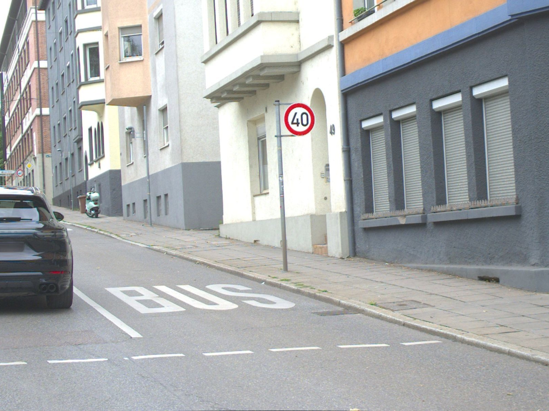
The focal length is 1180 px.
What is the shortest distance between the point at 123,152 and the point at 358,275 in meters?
35.3

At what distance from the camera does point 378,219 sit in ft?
69.8

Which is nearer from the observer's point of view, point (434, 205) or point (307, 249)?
point (434, 205)

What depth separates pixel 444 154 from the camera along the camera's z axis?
60.9 feet

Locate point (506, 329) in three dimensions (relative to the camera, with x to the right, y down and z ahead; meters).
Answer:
(2.52, 1.34, 12.82)

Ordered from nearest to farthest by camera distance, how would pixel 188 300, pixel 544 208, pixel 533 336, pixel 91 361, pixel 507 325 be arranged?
pixel 91 361, pixel 533 336, pixel 507 325, pixel 544 208, pixel 188 300

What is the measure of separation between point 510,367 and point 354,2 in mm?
12832

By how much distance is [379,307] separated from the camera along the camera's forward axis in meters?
15.1

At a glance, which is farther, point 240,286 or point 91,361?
point 240,286

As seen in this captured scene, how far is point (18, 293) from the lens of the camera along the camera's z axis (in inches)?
565

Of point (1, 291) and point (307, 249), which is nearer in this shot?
point (1, 291)

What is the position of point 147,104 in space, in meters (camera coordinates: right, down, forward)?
(-4.70, -3.72, 43.46)

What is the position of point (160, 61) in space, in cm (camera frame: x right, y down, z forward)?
(-402, -506, 4143)

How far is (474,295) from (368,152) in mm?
6773

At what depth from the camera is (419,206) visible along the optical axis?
66.0 feet

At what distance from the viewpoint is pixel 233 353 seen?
11.7m

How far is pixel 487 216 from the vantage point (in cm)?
1693

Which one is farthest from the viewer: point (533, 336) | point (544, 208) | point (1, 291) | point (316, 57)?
point (316, 57)

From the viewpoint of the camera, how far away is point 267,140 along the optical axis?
29205 mm

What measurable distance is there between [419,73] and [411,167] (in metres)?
1.81

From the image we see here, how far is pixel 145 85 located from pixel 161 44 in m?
1.56

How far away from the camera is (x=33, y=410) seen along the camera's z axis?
8587 mm

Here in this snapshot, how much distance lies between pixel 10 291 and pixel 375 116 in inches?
362
